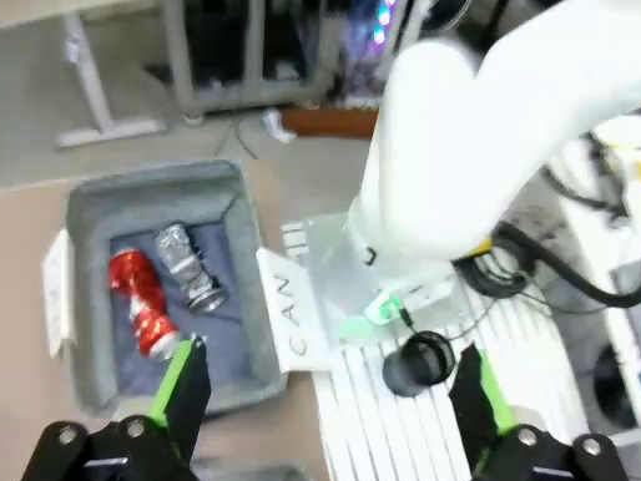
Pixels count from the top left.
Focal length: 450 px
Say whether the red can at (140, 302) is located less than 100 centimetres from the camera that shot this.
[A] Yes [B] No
A
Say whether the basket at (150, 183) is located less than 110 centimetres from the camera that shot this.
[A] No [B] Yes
B
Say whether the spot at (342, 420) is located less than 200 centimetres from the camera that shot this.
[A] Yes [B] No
A
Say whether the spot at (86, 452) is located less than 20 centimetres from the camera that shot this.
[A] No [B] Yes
B
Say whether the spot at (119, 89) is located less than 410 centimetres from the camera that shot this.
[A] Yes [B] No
A
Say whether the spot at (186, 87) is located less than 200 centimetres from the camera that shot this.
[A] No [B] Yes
B
